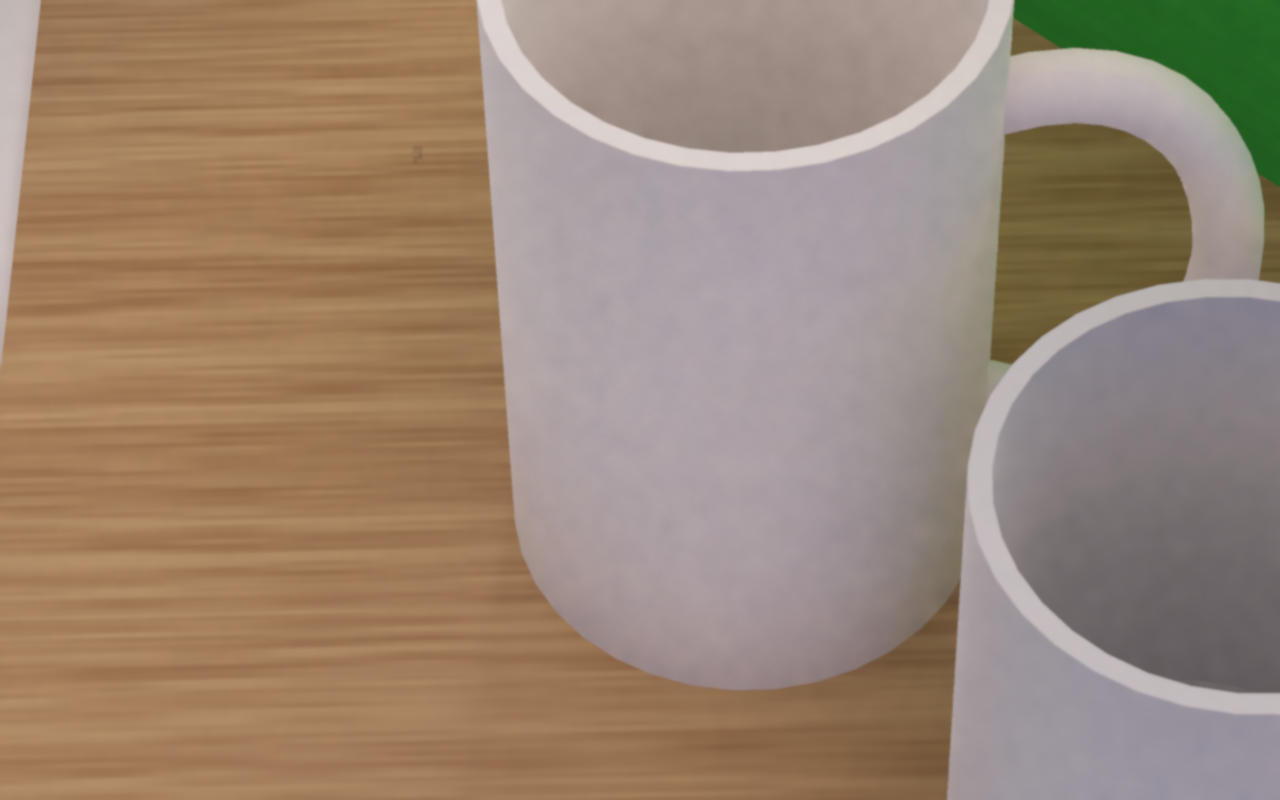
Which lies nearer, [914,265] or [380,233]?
[914,265]

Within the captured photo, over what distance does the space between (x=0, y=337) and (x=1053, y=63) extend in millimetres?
189

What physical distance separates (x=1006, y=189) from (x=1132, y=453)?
117 millimetres

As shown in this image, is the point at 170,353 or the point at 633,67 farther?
the point at 170,353

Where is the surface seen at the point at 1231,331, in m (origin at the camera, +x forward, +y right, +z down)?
(0.551, 0.077, -0.009)

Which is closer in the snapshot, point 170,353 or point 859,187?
point 859,187

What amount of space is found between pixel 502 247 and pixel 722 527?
0.163 ft

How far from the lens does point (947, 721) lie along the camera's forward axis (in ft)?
2.011

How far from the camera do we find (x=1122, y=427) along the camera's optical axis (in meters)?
0.563

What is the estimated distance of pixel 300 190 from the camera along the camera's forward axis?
68.1cm

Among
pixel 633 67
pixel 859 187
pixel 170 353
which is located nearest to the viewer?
pixel 859 187

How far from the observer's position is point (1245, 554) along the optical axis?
58.7 cm

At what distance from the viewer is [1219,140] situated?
566mm

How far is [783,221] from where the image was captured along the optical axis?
0.538 metres

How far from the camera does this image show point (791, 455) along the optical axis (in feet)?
1.887

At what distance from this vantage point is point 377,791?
607 millimetres

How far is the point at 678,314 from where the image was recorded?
1.815ft

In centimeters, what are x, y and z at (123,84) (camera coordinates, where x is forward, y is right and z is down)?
(69.6, -8.5, -5.2)

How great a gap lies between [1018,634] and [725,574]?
8.4 cm

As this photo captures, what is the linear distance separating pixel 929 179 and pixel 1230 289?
4.1 centimetres

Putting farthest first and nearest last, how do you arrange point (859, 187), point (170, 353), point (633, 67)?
point (170, 353) → point (633, 67) → point (859, 187)

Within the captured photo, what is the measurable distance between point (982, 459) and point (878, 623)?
0.288 feet

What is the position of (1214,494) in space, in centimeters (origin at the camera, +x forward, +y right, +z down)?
(57.8, 7.8, 1.3)
